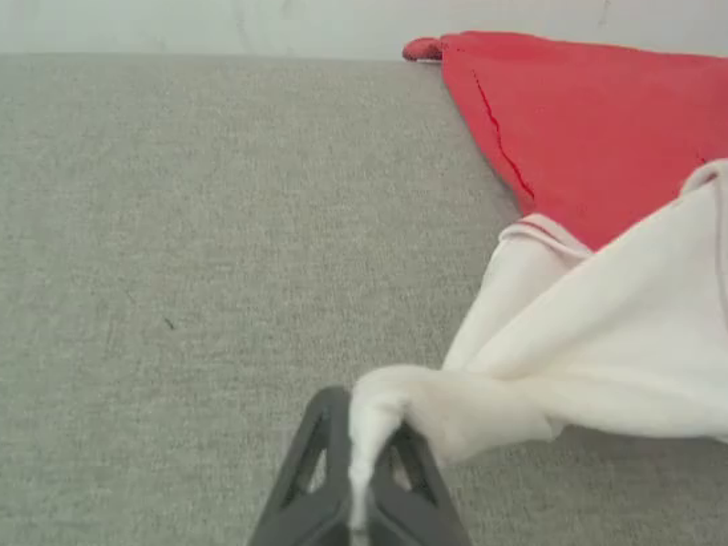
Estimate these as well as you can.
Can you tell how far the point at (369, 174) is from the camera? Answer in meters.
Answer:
0.279 meters.
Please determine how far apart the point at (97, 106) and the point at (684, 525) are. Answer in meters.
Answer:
0.303 meters.
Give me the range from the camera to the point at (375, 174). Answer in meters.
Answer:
0.279 meters.
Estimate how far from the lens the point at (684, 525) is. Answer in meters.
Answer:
0.163 meters.
